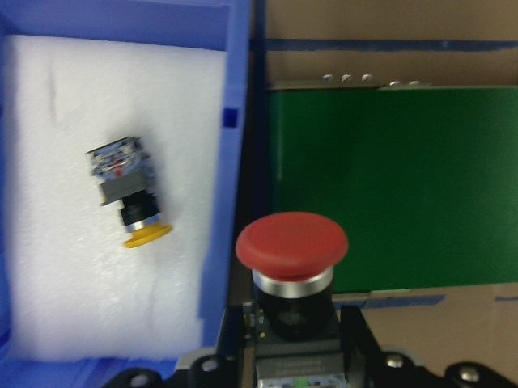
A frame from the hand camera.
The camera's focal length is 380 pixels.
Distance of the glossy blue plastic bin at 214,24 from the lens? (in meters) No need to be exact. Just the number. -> 0.25
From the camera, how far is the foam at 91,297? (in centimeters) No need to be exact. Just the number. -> 31
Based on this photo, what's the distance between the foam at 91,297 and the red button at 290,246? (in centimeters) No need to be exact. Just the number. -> 24
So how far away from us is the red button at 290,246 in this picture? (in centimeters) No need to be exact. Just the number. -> 14
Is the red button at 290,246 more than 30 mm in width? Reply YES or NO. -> YES.
